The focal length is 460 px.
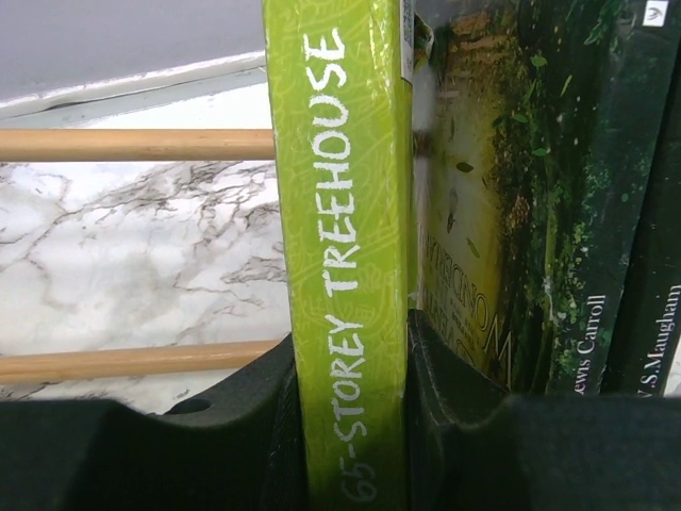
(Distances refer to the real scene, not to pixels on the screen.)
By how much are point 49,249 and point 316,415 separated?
0.31m

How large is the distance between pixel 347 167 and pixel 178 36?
37.0 cm

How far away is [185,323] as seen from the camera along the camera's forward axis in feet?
1.04

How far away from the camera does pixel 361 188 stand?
3.26 inches

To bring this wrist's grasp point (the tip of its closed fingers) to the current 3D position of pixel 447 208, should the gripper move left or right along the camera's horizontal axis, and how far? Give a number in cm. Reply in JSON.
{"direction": "right", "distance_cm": 3.2}

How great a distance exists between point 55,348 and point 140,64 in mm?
236

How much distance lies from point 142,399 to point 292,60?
0.27m

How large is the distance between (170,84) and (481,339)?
36.5 centimetres

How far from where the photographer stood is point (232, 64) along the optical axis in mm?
413

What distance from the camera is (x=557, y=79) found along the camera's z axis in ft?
0.30

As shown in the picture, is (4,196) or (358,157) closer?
(358,157)

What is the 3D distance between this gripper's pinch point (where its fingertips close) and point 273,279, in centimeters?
18.9

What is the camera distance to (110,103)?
0.40m

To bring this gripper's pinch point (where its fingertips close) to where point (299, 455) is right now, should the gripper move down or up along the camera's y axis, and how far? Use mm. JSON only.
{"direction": "down", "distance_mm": 18}

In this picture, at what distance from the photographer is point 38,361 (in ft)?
0.86

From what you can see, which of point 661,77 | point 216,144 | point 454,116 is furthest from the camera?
point 216,144

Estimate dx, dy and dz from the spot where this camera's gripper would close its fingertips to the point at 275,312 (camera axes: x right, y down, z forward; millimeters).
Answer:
(-52, 19, 172)

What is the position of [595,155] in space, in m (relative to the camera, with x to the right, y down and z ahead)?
(0.048, -0.019, 0.083)

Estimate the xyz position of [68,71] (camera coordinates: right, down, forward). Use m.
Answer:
(-0.214, -0.145, 0.387)

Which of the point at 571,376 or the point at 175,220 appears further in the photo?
the point at 175,220

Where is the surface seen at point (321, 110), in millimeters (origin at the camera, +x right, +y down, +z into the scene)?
(-3, -25, 80)

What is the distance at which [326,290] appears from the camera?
3.48 inches

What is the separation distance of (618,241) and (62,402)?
0.09 m

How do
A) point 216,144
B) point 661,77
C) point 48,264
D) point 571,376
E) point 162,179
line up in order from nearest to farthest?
1. point 661,77
2. point 571,376
3. point 216,144
4. point 48,264
5. point 162,179

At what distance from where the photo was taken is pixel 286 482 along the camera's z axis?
0.08 metres

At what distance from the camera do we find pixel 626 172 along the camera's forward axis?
83mm

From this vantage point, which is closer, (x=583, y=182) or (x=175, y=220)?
(x=583, y=182)
